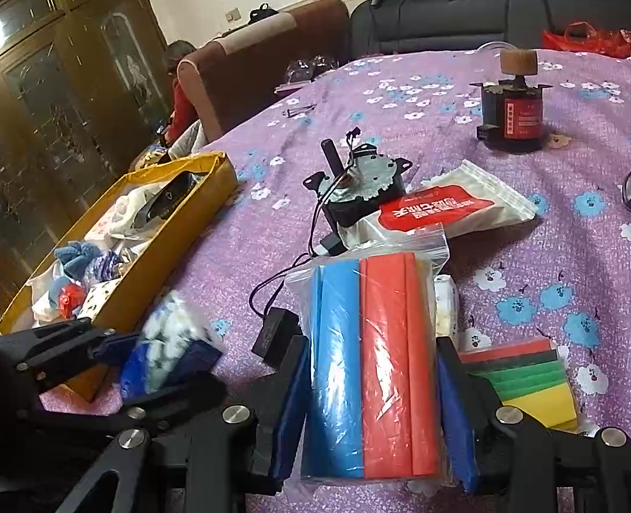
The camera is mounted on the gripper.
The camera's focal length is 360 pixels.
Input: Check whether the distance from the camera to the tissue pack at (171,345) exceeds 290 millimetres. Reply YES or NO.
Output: NO
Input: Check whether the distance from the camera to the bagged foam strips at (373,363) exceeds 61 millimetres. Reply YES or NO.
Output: YES
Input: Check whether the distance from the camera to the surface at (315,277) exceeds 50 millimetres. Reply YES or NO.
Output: YES
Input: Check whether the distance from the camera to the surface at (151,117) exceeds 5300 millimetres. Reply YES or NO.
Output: NO
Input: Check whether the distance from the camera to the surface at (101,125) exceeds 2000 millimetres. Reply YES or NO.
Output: YES
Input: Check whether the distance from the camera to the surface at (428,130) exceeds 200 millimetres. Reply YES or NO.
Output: YES
